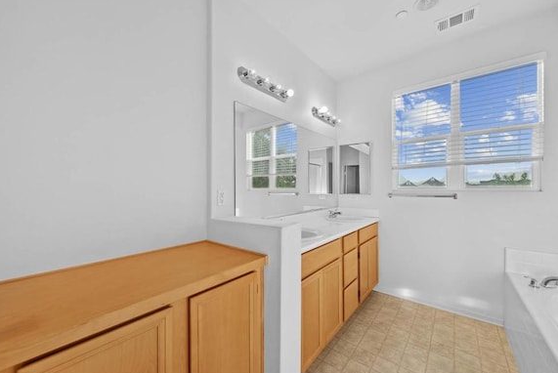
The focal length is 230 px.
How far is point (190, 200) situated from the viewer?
1.56 metres

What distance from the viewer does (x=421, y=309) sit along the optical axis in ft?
7.82

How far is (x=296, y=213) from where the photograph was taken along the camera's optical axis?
2443 millimetres

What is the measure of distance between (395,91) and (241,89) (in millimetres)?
1893

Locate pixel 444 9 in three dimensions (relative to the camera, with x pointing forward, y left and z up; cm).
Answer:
(190, -136, 145)

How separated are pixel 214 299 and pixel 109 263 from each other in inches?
23.5

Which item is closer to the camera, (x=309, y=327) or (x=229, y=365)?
(x=229, y=365)

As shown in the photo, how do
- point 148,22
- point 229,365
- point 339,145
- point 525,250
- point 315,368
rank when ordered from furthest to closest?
point 339,145 > point 525,250 > point 315,368 > point 148,22 > point 229,365

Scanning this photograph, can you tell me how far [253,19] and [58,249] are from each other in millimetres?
2044

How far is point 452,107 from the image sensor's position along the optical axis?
237 cm

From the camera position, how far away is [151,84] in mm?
1379

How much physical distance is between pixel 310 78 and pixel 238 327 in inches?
99.8

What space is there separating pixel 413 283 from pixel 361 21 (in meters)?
2.69

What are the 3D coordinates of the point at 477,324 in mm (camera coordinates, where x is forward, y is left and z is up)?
(2091, -1850, -1288)

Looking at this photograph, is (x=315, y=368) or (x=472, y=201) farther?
(x=472, y=201)

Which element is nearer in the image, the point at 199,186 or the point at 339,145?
the point at 199,186

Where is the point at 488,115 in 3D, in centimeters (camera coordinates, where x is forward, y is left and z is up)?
(217, -200, 67)

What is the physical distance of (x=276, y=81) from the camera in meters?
2.20

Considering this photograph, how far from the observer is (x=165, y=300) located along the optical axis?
32.6 inches

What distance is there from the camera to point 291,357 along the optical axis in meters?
1.27

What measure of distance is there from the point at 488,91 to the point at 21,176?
3390 mm

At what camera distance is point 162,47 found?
143 cm

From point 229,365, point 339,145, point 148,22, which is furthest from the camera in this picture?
point 339,145
